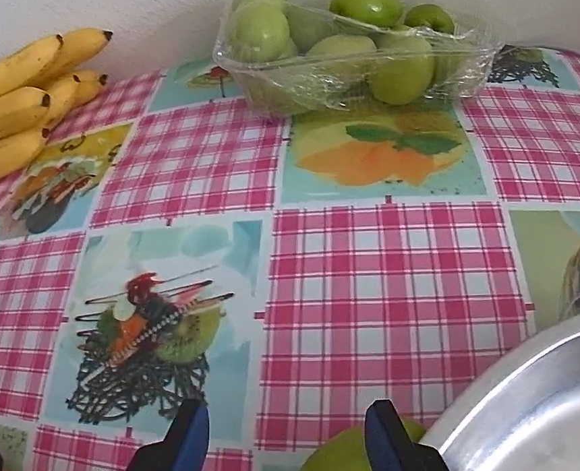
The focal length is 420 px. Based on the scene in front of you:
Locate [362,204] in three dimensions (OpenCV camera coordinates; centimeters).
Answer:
(3.8, -1.7, 21.8)

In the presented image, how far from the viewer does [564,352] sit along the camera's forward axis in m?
0.126

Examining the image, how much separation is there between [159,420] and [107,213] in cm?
14.4

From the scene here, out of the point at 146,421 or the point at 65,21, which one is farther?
the point at 65,21

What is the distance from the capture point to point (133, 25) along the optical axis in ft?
1.120

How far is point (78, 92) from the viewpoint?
1.126ft

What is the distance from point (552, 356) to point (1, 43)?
52.4cm

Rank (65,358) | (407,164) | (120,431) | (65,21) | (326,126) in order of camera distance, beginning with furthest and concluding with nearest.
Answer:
(65,21), (326,126), (407,164), (65,358), (120,431)

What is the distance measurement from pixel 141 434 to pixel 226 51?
225 millimetres

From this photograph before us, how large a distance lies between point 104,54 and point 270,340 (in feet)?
1.118

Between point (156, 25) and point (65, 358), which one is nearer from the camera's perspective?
point (65, 358)

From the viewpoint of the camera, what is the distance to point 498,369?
125mm

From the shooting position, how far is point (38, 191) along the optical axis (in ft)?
0.959

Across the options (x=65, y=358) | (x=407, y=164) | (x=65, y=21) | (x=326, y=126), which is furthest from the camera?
(x=65, y=21)

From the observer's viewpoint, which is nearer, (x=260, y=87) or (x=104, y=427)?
(x=104, y=427)

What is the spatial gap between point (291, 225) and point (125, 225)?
0.104 m

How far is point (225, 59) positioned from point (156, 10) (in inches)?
6.36

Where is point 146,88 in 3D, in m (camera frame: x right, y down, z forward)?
(-0.131, -0.141, 0.354)

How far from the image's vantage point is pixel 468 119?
25.3 centimetres

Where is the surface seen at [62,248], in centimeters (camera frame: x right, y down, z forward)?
(-14.9, 0.4, 24.4)

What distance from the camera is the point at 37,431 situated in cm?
17.2

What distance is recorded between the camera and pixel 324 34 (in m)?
0.263

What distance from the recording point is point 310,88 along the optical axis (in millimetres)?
245
